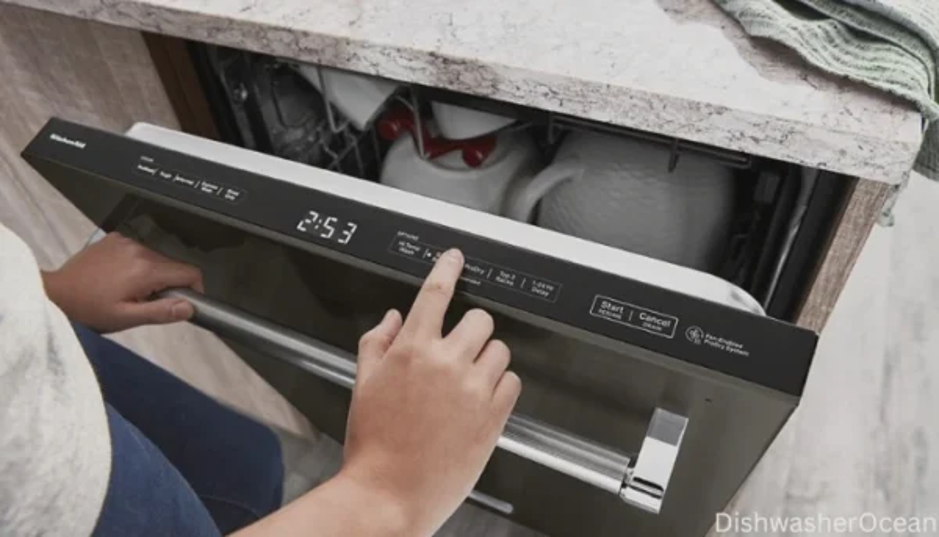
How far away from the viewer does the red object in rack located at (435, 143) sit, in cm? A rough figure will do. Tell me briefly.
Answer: Estimated at 97 centimetres.
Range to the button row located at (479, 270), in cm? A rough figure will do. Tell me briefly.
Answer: Depth: 72 centimetres.
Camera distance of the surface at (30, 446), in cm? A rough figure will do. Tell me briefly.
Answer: Roughly 57 centimetres.
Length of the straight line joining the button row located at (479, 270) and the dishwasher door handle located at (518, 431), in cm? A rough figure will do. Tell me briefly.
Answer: 15 centimetres
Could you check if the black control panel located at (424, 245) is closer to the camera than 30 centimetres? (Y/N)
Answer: N.
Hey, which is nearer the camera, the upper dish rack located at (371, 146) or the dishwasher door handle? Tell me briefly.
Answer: Closer: the dishwasher door handle
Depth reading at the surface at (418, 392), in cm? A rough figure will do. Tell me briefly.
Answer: About 73 centimetres.
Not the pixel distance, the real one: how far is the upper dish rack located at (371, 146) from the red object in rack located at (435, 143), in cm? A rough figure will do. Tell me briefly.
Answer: ~13 centimetres
